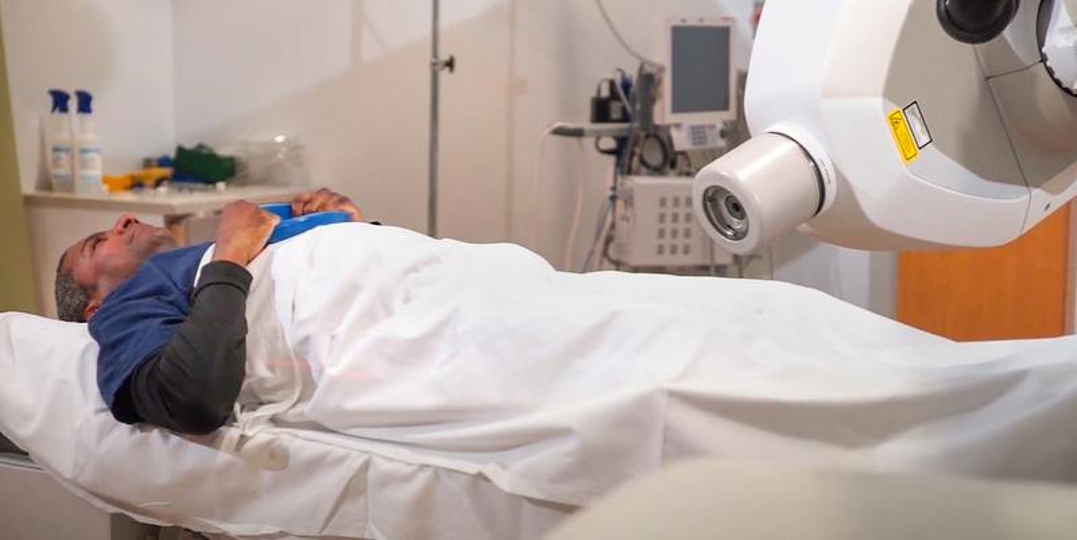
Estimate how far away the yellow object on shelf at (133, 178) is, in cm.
261.1
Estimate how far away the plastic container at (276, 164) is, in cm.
264.5
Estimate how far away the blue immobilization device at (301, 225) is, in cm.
161.0
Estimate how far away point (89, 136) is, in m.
2.49
